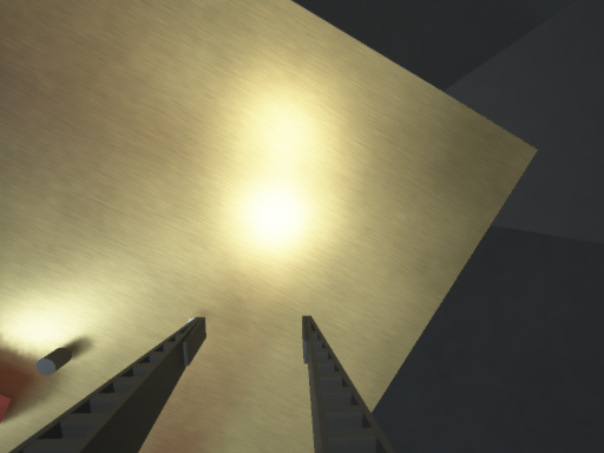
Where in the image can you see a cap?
(53, 361)

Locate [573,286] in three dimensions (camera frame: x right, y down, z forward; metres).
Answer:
(0.449, 0.098, 0.355)

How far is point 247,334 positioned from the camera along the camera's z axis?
22.2 centimetres

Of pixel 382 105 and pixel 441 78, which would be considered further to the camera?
pixel 441 78

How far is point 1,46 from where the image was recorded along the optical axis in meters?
0.17

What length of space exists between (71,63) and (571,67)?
1574mm

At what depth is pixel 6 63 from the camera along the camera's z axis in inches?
6.97

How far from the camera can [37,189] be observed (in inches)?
7.61

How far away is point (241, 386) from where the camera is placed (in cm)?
23.1

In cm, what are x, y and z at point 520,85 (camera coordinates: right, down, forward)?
(90.9, -58.6, 89.3)

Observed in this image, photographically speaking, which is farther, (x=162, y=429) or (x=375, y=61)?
(x=162, y=429)

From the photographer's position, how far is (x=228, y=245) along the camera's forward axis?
0.678 ft

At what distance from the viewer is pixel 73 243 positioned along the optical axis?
20.2 cm

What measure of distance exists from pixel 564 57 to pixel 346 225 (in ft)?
4.64

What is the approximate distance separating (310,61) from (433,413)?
0.68 m

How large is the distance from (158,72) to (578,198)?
1.59 metres

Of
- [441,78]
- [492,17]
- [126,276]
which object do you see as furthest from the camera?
[441,78]

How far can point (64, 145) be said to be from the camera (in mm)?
188
